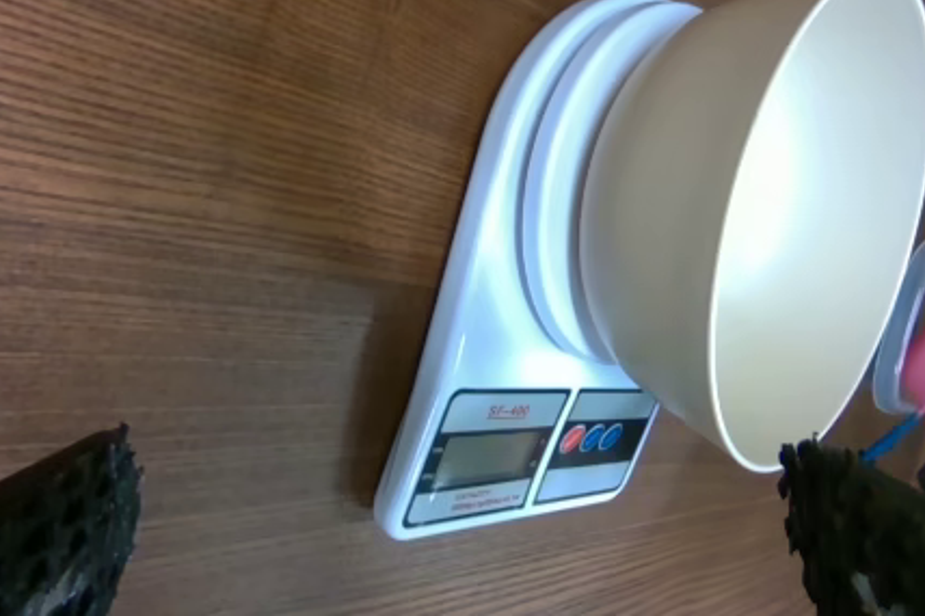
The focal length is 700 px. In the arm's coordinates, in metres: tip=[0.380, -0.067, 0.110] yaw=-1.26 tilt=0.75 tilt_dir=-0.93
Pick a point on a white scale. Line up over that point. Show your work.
White scale: at (517, 444)
Going straight down, the gripper lands at: (165, 268)
Error right in the picture ≈ 0.120 m
Error up in the picture ≈ -0.091 m
Picture right, in the arm's axes = (cos(yaw), sin(yaw)) = (cos(-1.26), sin(-1.26)) = (0.306, -0.952)
Picture up, in the arm's axes = (-sin(yaw), cos(yaw)) = (0.952, 0.306)
Move = error right * picture right + error up * picture up = 0.120 * (0.306, -0.952) + (-0.091) * (0.952, 0.306) = (-0.050, -0.142) m
Target = tip + move = (0.380, -0.067) + (-0.050, -0.142) = (0.330, -0.209) m
Length of the move = sqrt((-0.050)^2 + (-0.142)^2) = 0.151 m
Lined up before the move (within 0.02 m)? 0.151 >= 0.02, so no
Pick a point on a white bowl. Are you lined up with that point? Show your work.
White bowl: at (753, 266)
Going straight down, the gripper lands at: (165, 268)
Error right in the picture ≈ 0.230 m
Error up in the picture ≈ -0.031 m
Picture right, in the arm's axes = (cos(yaw), sin(yaw)) = (cos(-1.26), sin(-1.26)) = (0.306, -0.952)
Picture up, in the arm's axes = (-sin(yaw), cos(yaw)) = (0.952, 0.306)
Move = error right * picture right + error up * picture up = 0.230 * (0.306, -0.952) + (-0.031) * (0.952, 0.306) = (0.041, -0.228) m
Target = tip + move = (0.380, -0.067) + (0.041, -0.228) = (0.421, -0.295) m
Length of the move = sqrt(0.041^2 + (-0.228)^2) = 0.232 m
Lined up (within 0.02 m)? 0.232 >= 0.02, so no
